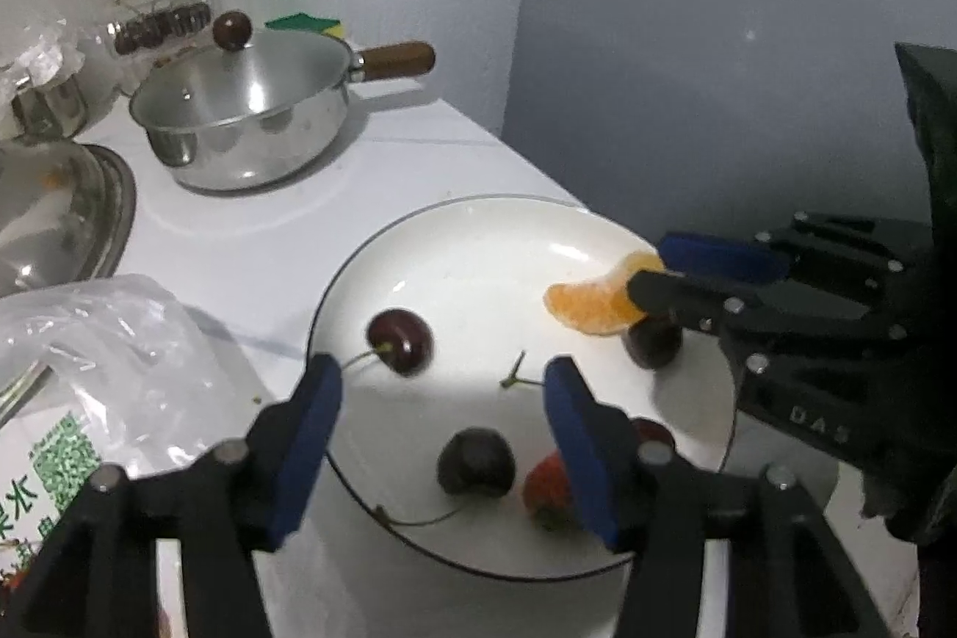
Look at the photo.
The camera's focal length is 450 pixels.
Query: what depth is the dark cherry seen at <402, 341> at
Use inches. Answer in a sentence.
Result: The dark cherry seen at <402, 341> is at a depth of 7.0 inches.
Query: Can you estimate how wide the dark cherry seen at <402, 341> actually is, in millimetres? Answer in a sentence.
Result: Measured across, the dark cherry seen at <402, 341> comes to 31 millimetres.
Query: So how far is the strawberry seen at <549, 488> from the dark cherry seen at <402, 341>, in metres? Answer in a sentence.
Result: distance from the strawberry seen at <549, 488> to the dark cherry seen at <402, 341> is roughly 0.082 metres
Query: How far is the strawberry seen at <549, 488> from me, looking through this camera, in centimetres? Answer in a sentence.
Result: The range from the camera to the strawberry seen at <549, 488> is 13.3 centimetres.
